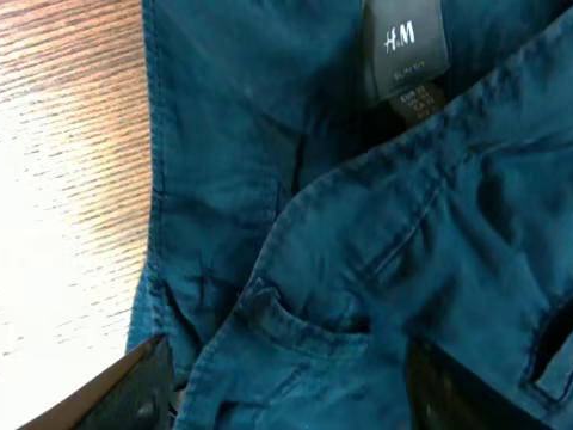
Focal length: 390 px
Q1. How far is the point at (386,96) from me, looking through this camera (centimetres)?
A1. 11.6

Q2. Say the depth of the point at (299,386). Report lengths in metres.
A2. 0.119

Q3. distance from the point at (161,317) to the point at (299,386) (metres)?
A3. 0.050

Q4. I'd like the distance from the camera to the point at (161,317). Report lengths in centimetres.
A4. 12.8

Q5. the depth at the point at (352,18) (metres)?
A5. 0.114

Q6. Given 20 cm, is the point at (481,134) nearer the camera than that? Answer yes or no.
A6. Yes.

